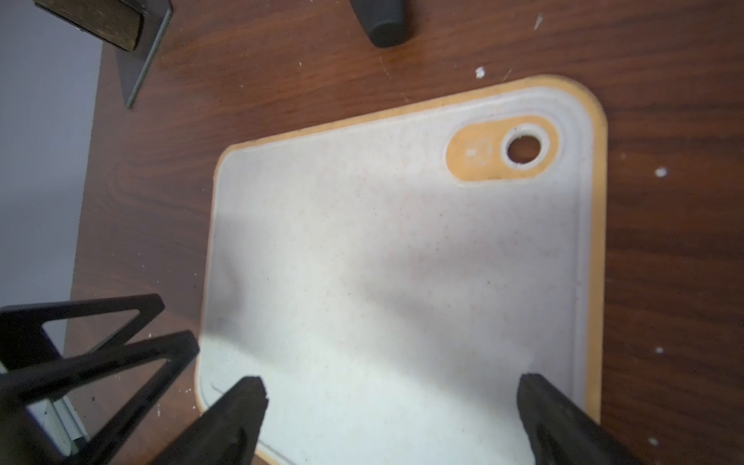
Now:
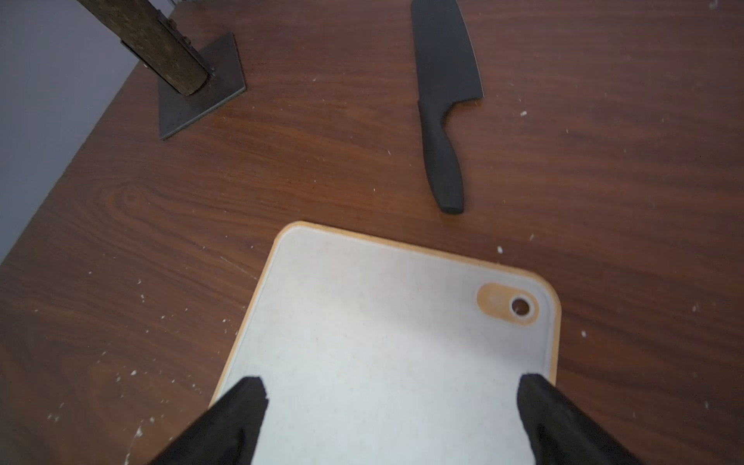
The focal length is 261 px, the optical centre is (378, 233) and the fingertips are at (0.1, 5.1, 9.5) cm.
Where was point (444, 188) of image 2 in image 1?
[364, 4]
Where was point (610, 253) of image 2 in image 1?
out of view
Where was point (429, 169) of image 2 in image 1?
out of view
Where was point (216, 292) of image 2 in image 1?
[186, 248]
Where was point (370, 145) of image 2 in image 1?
[289, 2]
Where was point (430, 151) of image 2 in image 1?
out of view
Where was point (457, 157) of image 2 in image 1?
out of view
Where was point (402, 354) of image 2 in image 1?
[356, 274]
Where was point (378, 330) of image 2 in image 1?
[324, 250]
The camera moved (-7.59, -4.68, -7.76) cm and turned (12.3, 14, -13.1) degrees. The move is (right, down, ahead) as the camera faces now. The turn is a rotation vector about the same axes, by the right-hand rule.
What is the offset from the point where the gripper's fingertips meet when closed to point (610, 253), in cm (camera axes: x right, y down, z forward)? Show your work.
Same point in image 1: out of view, so can't triangulate
Depth: about 20.1 cm
Right of the camera = (x - centre x) * depth / focal length = (610 - 378) * 20.1 / 261 = 17.9 cm
Down from the camera = (y - centre y) * depth / focal length = (253 - 233) * 20.1 / 261 = 1.5 cm
Offset = (right, down, depth) - fingertips = (17.9, 1.5, 20.1) - (0.1, 5.1, 9.5) = (17.8, -3.6, 10.6) cm
Between the fingers? no
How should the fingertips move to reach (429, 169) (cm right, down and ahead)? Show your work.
Same point in image 1: out of view, so can't triangulate
Depth: about 25.4 cm
Right of the camera: about 5.0 cm
Down from the camera: about -5.8 cm
Offset = (right, down, depth) - fingertips = (5.0, -5.8, 25.4) - (0.1, 5.1, 9.5) = (4.9, -10.9, 15.9) cm
Between the fingers? no
